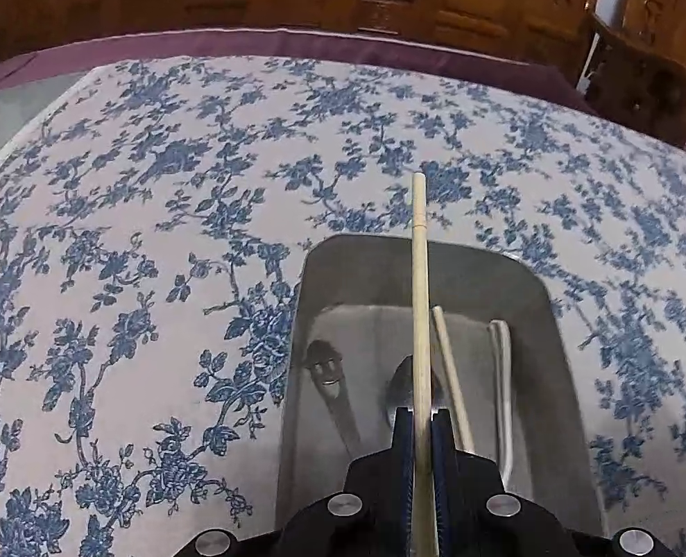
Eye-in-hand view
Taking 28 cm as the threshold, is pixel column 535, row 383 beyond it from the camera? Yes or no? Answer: No.
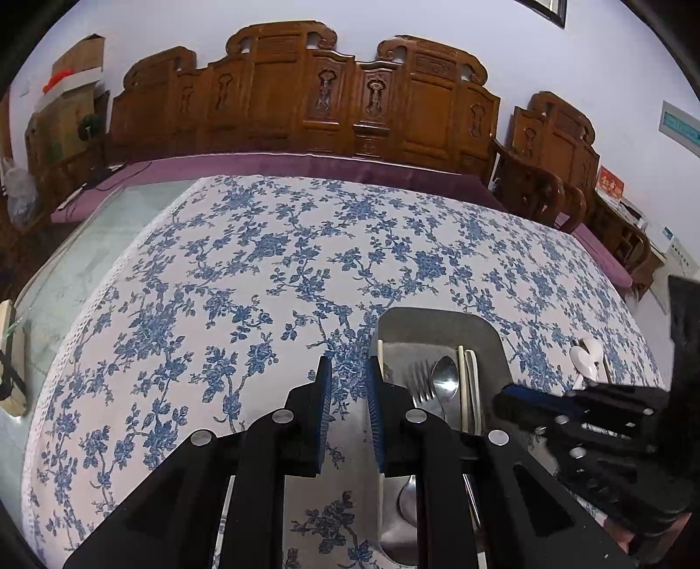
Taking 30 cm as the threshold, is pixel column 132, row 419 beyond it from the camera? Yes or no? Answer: No.
